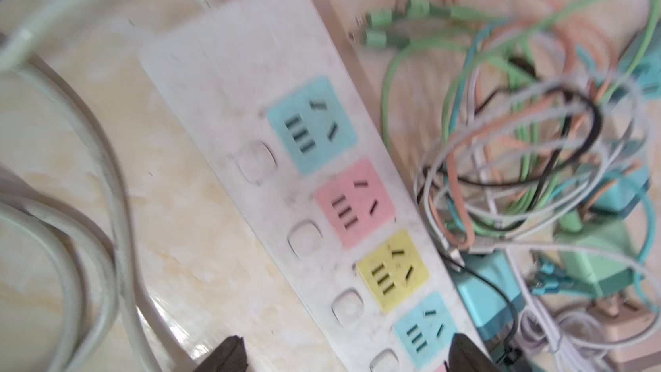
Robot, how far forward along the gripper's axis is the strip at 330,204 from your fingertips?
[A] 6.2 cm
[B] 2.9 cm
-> [A] 6.2 cm
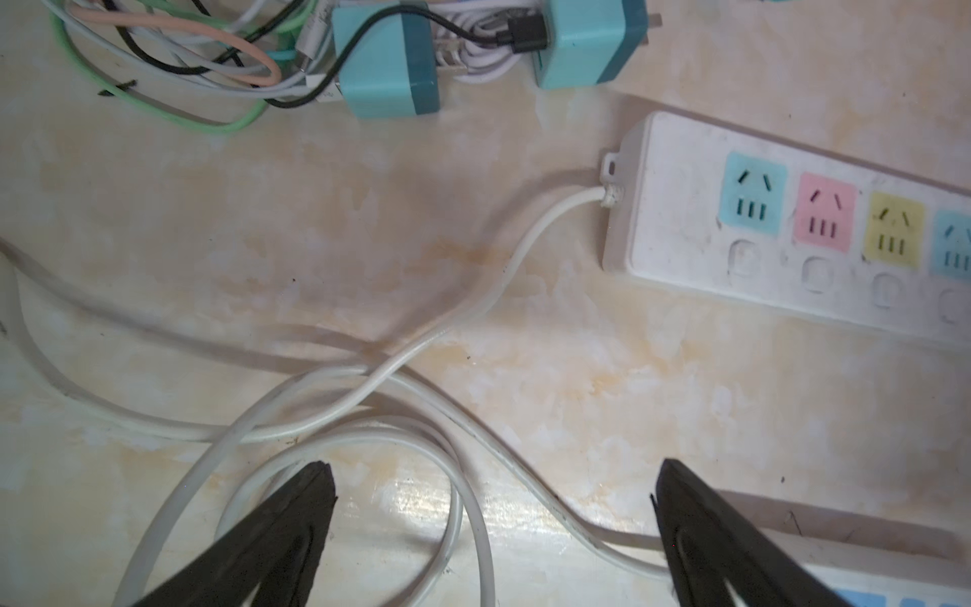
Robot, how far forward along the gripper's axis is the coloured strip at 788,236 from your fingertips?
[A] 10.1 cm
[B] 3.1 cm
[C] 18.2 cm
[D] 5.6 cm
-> [A] 10.1 cm
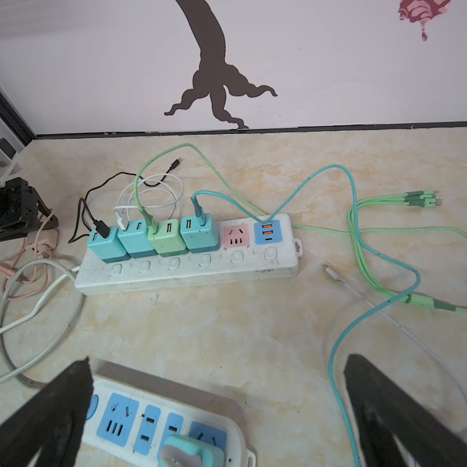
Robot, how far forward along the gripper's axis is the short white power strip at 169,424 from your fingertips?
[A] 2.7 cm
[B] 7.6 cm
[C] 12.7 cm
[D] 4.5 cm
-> [B] 7.6 cm
